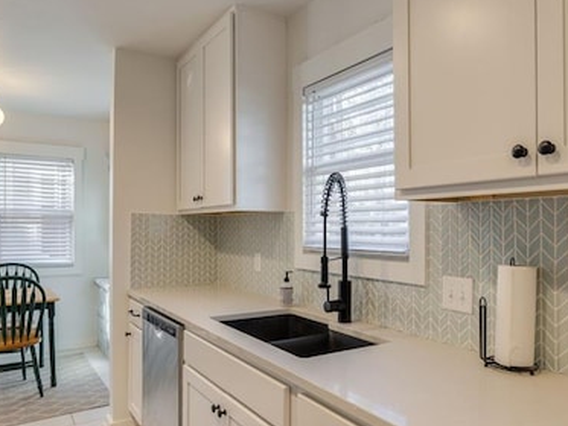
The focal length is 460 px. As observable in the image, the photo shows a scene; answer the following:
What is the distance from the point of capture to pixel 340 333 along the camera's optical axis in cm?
188

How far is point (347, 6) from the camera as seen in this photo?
6.88 ft

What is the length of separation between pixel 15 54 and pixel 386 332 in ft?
9.59

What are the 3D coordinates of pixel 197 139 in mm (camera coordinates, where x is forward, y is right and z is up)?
(2812, -522, 445)

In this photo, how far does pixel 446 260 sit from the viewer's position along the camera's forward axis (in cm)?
162

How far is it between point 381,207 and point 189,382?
1.11 m

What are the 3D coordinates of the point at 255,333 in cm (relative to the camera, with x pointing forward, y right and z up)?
(215, -13, -56)

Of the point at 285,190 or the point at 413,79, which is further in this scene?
the point at 285,190

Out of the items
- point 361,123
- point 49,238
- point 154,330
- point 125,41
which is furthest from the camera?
point 49,238

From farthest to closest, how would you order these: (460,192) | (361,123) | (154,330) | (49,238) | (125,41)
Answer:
(49,238) > (125,41) > (154,330) > (361,123) > (460,192)

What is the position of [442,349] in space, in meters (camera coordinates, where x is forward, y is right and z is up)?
(1.54, 0.53, -0.46)

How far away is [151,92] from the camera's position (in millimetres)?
3115

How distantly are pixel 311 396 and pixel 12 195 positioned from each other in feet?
14.3

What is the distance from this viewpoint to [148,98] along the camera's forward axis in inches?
122

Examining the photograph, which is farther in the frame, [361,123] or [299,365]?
[361,123]

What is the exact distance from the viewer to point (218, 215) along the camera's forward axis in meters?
3.25

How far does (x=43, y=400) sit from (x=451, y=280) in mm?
3249

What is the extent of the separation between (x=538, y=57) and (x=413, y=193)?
47 cm

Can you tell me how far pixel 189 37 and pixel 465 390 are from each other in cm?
249

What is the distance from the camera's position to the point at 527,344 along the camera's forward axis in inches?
49.7

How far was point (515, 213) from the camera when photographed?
1.41 metres

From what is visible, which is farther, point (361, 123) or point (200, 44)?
point (200, 44)

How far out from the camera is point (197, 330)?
6.29ft
